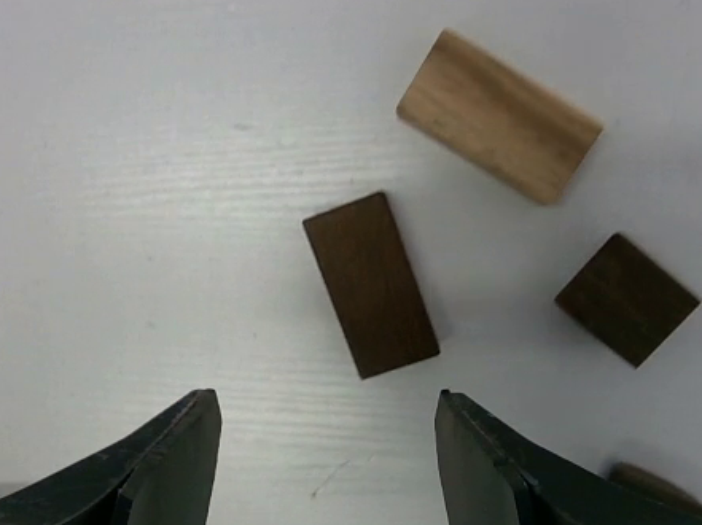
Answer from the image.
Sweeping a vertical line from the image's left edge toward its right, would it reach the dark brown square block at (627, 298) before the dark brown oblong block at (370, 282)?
no
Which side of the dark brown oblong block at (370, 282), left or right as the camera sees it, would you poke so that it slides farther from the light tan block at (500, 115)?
right
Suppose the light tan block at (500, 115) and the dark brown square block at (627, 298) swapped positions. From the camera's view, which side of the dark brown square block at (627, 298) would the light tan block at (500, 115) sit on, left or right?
right
